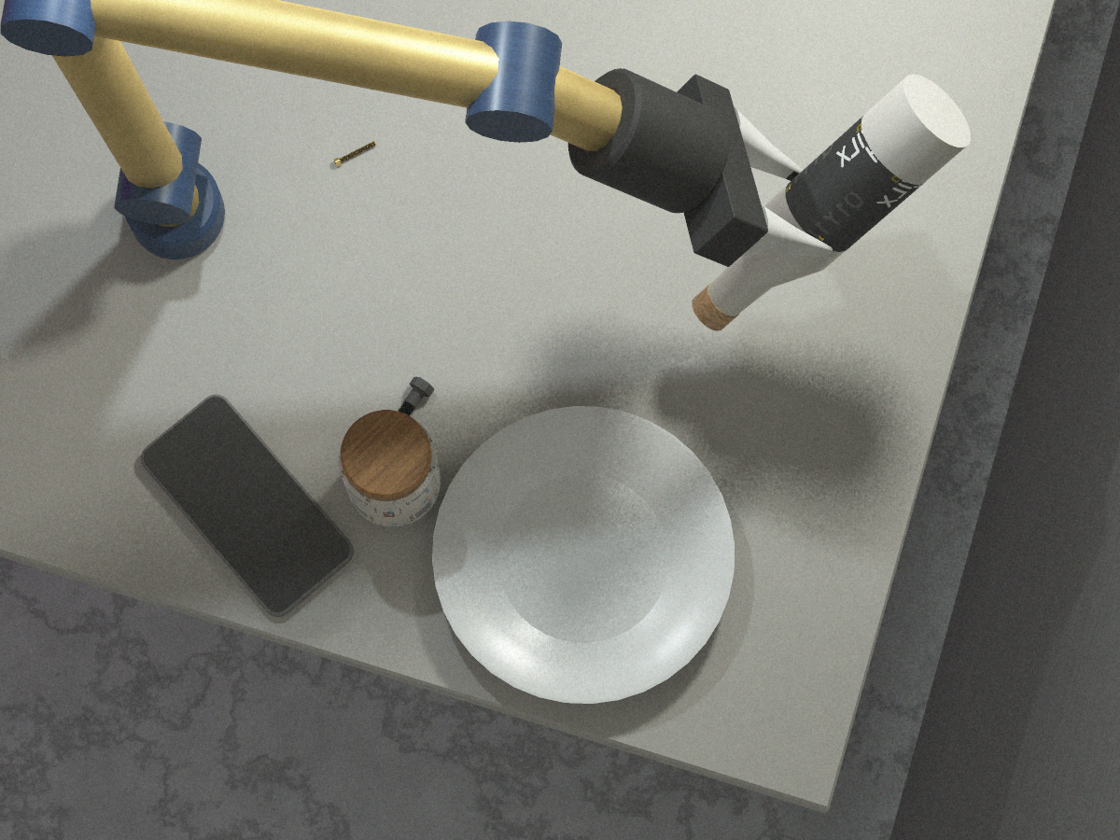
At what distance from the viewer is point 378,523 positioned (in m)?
1.727

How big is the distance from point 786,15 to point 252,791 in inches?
43.35

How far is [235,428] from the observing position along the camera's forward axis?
1747 mm

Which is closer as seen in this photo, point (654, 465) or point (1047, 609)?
point (654, 465)

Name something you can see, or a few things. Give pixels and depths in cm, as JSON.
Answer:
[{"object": "jar", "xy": [389, 468], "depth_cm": 165.2}, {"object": "phone", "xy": [247, 505], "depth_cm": 173.4}]

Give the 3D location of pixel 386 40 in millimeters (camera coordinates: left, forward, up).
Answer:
(103, 1450, 227)

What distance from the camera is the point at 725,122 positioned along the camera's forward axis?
1560 millimetres

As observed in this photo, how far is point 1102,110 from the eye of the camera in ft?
8.500

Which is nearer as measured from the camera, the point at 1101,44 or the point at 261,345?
the point at 261,345

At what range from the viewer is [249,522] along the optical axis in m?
1.731

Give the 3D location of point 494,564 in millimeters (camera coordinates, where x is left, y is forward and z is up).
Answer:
(47, 1727, -103)

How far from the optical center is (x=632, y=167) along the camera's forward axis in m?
1.522

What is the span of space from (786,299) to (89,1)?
0.604m

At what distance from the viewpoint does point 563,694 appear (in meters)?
1.687

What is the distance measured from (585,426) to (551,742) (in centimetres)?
87.6

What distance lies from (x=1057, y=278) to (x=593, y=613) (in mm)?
997

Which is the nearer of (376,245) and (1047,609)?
(376,245)

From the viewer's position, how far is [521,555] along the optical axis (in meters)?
1.730
